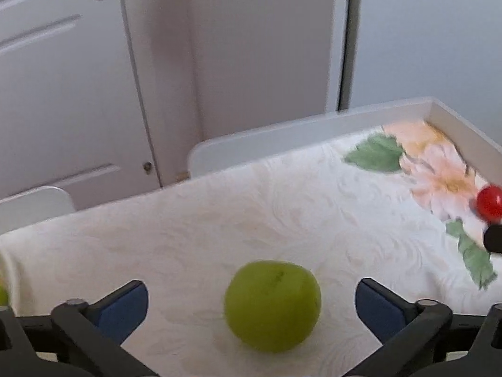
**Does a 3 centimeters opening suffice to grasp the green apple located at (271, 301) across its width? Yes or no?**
no

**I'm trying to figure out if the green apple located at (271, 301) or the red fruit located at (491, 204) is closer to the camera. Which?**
the green apple

